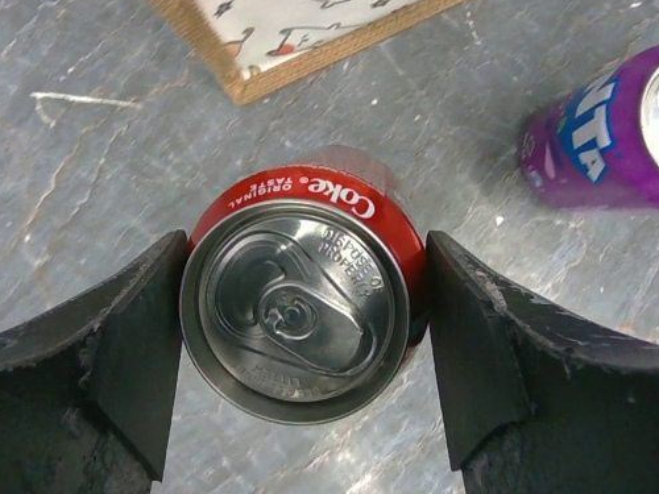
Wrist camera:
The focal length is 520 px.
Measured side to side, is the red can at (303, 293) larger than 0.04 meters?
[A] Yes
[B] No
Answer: [A]
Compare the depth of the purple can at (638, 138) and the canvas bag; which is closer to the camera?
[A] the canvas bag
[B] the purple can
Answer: [B]
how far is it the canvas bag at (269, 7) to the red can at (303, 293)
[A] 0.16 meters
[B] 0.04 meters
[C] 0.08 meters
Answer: [A]
